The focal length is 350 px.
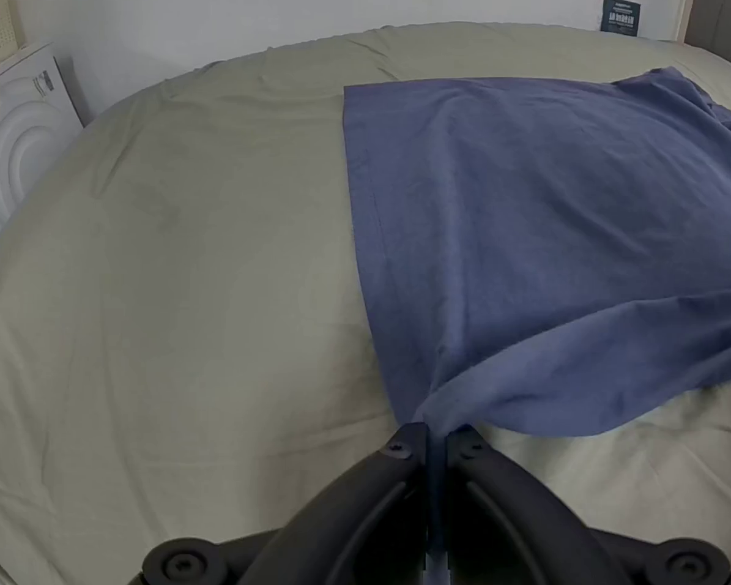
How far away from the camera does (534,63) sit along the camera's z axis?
0.454 meters

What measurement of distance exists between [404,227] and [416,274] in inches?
1.77

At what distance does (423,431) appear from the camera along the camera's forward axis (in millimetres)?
100

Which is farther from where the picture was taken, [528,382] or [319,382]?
[319,382]

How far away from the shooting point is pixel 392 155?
12.02 inches

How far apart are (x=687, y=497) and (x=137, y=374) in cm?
34.0

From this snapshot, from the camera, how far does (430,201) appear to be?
0.827 feet

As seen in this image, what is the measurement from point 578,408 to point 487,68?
51.8 cm

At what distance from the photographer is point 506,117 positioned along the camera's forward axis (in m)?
0.316

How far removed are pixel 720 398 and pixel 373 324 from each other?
22.0 centimetres

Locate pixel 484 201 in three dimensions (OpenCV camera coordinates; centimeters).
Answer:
(9.0, -7.0, 24.8)

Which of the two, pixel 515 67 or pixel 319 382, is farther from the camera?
pixel 515 67

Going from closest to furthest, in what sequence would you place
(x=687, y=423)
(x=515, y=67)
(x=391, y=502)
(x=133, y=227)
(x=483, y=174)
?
(x=391, y=502), (x=687, y=423), (x=483, y=174), (x=133, y=227), (x=515, y=67)

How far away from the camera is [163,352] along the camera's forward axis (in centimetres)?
22.0

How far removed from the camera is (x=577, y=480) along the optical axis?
0.131 m

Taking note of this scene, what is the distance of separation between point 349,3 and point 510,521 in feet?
3.760

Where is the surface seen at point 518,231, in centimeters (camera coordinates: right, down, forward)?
(10.7, -4.3, 22.5)

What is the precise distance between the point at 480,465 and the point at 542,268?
163mm

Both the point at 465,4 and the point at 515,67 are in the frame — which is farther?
the point at 465,4

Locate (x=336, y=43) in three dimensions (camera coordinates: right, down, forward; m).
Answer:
(-0.096, -0.582, 0.690)

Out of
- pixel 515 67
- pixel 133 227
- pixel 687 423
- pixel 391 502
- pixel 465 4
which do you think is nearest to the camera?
pixel 391 502

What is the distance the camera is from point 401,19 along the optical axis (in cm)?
82.4

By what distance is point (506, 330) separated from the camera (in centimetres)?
17.7
